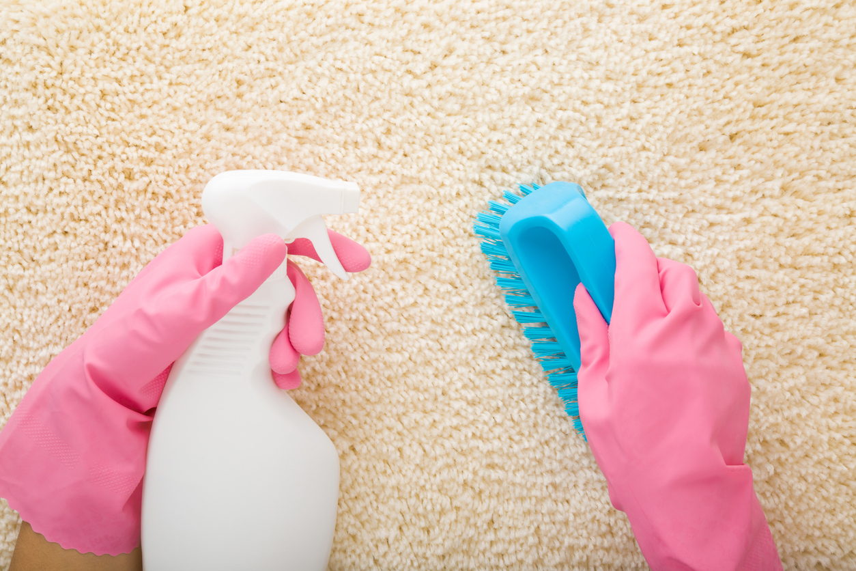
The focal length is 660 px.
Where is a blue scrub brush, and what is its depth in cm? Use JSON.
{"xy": [550, 271], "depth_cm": 39.1}
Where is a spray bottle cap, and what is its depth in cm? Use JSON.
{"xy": [277, 208], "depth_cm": 32.2}
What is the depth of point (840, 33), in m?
0.40
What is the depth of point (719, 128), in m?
0.40
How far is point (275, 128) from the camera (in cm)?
40.4
